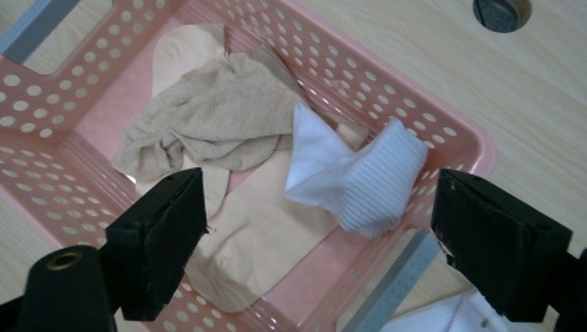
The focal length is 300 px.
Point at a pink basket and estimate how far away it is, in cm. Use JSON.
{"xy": [68, 108], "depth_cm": 25.8}
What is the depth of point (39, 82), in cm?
22.6
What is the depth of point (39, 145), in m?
0.25
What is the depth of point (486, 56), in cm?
26.0
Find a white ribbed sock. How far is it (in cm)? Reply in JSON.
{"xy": [357, 183], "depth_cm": 18.0}
